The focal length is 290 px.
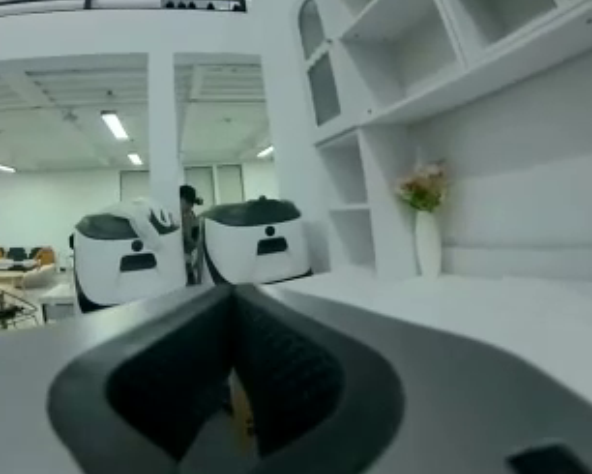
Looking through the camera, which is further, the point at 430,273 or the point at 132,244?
the point at 132,244

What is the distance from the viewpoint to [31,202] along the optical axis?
5.225 meters

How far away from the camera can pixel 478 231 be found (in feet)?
2.814

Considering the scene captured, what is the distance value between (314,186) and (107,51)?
1925mm

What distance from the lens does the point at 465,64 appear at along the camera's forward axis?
522mm

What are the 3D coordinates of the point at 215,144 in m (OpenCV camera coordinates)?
(-1.508, -1.728, 5.225)

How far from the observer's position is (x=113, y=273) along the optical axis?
3.844 feet

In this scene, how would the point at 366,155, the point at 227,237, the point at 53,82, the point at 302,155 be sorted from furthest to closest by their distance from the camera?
the point at 53,82
the point at 302,155
the point at 227,237
the point at 366,155

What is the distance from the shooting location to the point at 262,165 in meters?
6.118

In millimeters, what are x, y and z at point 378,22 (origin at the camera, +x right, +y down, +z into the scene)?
(299, -657, 775)

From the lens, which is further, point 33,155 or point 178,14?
point 33,155

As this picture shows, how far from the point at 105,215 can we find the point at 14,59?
1830mm

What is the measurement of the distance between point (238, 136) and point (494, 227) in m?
5.105

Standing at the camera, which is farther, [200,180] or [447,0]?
[200,180]

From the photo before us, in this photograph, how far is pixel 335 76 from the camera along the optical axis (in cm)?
90.1

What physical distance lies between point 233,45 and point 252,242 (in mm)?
1761

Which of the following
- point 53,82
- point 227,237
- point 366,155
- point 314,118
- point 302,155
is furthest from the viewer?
point 53,82

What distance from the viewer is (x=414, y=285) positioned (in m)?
0.904

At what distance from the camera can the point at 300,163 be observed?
1848mm

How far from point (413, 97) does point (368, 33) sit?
1.230 ft

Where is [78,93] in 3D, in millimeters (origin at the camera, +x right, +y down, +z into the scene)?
(-2601, -1583, 2581)

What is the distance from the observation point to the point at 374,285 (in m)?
0.966

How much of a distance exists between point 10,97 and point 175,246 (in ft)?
10.992
